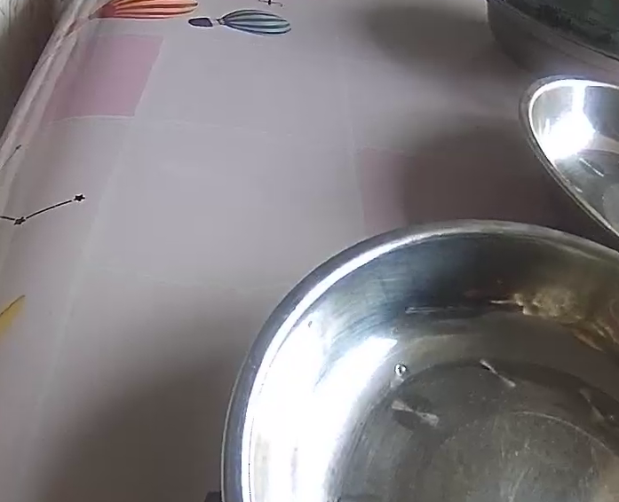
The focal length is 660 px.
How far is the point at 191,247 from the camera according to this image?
0.241 meters

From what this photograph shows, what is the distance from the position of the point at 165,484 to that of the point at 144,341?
51 mm

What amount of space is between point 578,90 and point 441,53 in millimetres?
105

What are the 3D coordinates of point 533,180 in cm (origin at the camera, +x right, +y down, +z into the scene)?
(11.2, -3.8, 32.0)

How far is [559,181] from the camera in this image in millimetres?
256

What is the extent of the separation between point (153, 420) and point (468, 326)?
0.103m

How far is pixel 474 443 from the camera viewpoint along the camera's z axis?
0.186 m

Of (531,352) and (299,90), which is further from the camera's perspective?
(299,90)

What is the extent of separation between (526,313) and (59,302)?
0.513 ft

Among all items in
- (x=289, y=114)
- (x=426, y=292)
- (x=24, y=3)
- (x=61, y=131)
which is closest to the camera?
(x=426, y=292)

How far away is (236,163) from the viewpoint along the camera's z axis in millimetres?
284

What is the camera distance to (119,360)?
0.652ft

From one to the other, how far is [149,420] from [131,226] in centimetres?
8.6

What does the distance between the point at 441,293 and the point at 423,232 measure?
2.2 centimetres

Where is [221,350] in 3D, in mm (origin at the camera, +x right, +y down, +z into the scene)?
(-28, 31, 208)

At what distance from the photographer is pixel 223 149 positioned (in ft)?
0.951

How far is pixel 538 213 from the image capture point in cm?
29.9

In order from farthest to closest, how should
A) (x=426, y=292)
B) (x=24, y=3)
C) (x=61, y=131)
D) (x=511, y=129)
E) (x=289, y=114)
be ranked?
(x=24, y=3) → (x=511, y=129) → (x=289, y=114) → (x=61, y=131) → (x=426, y=292)

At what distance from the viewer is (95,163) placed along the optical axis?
270 mm

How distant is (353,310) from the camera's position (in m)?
0.188

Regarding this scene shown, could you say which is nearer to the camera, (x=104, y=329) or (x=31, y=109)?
(x=104, y=329)

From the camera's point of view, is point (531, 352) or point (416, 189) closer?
point (531, 352)

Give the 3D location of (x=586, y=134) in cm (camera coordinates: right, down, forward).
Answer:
(15.3, -6.9, 34.3)
